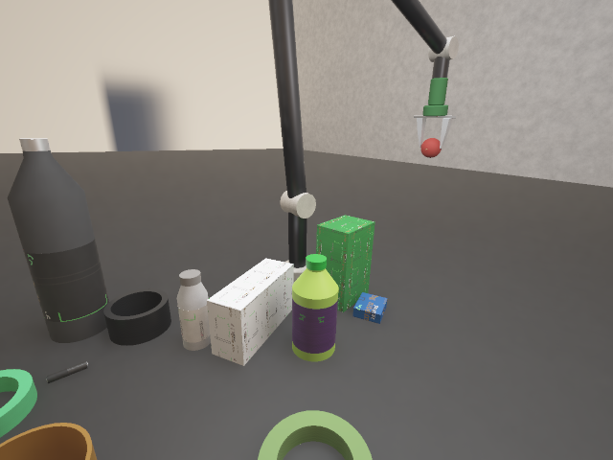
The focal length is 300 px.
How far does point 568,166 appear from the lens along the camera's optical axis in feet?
7.199

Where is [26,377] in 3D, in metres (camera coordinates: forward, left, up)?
(0.380, 0.358, -0.188)

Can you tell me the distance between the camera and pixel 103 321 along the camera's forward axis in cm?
50.5

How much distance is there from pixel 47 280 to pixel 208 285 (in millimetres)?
279

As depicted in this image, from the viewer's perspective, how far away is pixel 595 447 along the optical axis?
33.3cm

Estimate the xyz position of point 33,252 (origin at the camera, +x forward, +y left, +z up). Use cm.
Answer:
(42.4, 39.1, -3.2)

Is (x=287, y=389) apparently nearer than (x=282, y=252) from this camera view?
Yes

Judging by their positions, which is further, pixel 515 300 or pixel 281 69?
pixel 515 300

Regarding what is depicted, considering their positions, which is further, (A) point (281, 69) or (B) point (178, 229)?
(B) point (178, 229)

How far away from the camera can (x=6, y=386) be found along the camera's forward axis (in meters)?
0.384

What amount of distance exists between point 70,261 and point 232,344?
0.273 meters

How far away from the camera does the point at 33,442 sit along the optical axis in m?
0.235

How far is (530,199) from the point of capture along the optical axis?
5.189 ft

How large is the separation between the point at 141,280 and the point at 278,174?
1688mm

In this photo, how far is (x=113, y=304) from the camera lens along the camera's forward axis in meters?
0.498

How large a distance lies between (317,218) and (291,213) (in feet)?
1.805

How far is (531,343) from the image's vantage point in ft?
1.624
